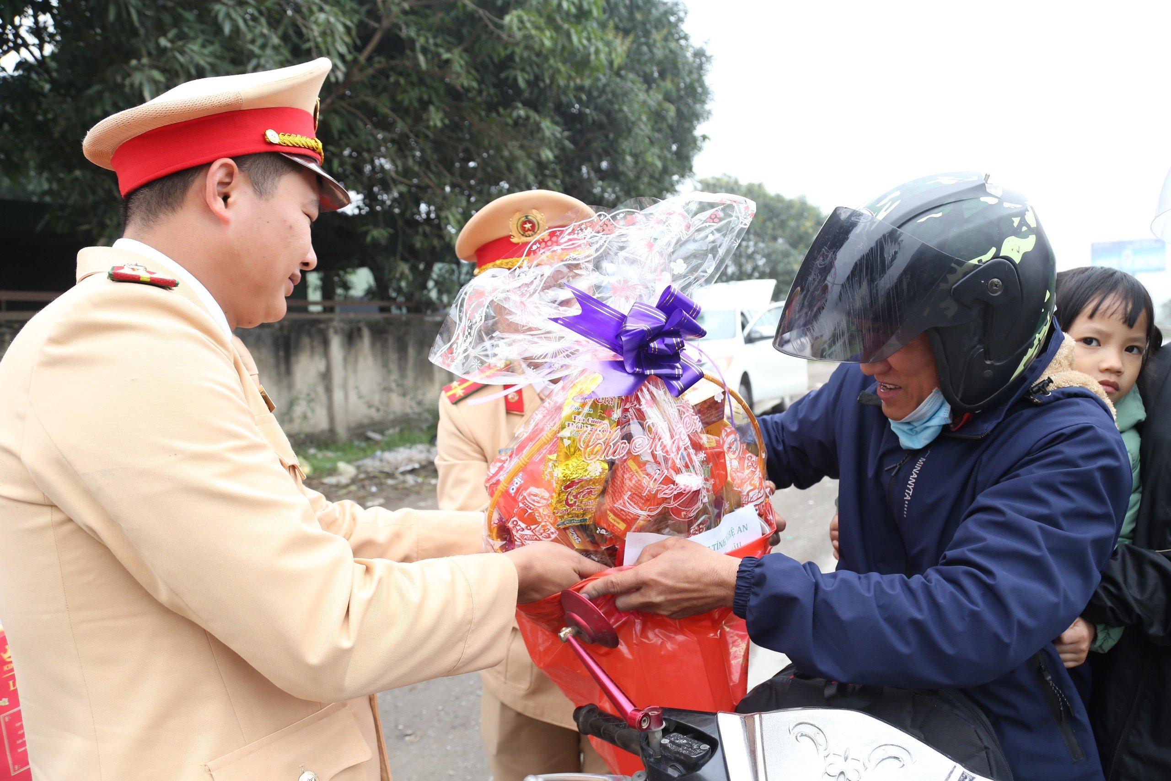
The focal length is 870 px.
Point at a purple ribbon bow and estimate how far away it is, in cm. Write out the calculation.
Pixel: (640, 341)
Opposite edges: (549, 319), (703, 370)
Apparent size = sqrt((703 - 549)^2 + (370 - 319)^2) = 162 px
True size ≈ 20.1 cm
Distance from the camera = focal length * true size / apparent size = 870 * 20.1 / 162 = 107.9 cm
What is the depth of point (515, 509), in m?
1.100
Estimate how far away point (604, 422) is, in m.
1.091
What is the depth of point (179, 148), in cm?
99.2
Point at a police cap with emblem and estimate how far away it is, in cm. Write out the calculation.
Pixel: (218, 128)
Opposite edges: (82, 144), (316, 116)
Apparent size = sqrt((316 - 82)^2 + (144 - 116)^2) = 236 px
True size ≈ 27.4 cm
Distance from the camera = focal length * true size / apparent size = 870 * 27.4 / 236 = 101.0 cm
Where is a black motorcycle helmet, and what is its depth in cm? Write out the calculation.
Pixel: (927, 285)
Opposite edges: (789, 292), (1054, 277)
Apparent size = sqrt((1054 - 789)^2 + (292 - 277)^2) = 265 px
True size ≈ 32.5 cm
Distance from the camera = focal length * true size / apparent size = 870 * 32.5 / 265 = 106.7 cm
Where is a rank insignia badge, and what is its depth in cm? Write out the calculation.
Pixel: (141, 277)
Opposite edges: (109, 272), (178, 282)
Apparent size = sqrt((178 - 109)^2 + (282 - 272)^2) = 70 px
True size ≈ 7.1 cm
Distance from the camera = focal length * true size / apparent size = 870 * 7.1 / 70 = 88.2 cm
